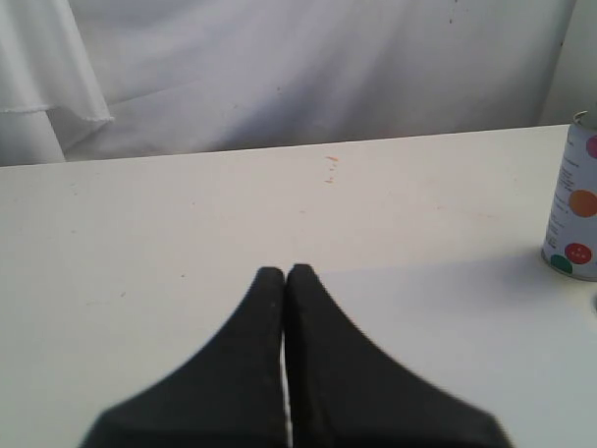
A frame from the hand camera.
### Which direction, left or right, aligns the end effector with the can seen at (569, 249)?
right

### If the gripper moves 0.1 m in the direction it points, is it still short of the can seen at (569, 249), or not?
yes

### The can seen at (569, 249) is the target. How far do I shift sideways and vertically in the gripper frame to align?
right by 0.243 m, down by 0.120 m

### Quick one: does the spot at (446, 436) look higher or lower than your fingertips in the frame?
lower

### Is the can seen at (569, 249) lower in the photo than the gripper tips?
no

